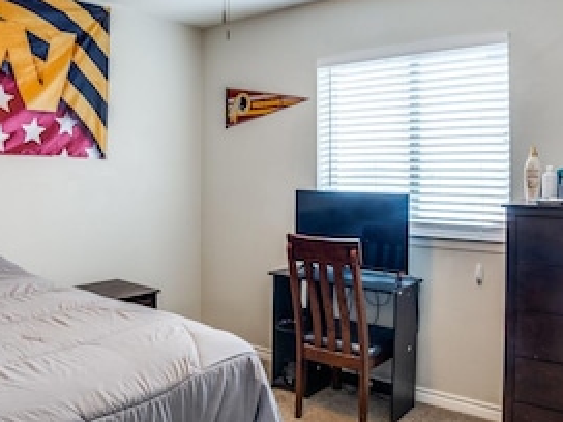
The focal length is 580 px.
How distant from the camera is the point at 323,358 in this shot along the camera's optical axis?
3.22 metres

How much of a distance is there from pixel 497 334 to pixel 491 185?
2.67 feet

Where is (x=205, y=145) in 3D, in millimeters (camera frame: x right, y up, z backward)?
(-611, 533, -4571)

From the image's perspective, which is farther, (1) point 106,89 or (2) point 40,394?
(1) point 106,89

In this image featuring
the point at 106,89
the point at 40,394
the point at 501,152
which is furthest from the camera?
the point at 106,89

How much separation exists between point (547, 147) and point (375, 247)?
1.05 metres

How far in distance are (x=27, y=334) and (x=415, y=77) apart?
259 centimetres

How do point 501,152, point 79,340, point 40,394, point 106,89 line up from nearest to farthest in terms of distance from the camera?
point 40,394, point 79,340, point 501,152, point 106,89

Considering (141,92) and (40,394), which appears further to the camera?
(141,92)

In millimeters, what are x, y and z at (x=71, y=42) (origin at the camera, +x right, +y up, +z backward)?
(-1370, 1103, -3628)

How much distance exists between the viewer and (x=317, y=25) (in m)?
3.90

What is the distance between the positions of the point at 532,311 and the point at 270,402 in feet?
4.23

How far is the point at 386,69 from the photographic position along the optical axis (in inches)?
144

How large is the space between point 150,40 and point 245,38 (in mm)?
710

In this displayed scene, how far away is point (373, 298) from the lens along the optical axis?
12.0 feet

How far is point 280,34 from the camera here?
408 centimetres

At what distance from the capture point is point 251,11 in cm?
407

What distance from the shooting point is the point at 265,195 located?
4.21 meters

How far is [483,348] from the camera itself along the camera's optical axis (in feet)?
11.0

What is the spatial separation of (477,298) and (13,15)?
10.4 feet

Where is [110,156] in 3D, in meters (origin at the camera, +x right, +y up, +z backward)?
(-1.20, 0.39, -3.96)

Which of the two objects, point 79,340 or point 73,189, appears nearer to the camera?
point 79,340

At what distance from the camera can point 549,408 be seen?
2.65 metres
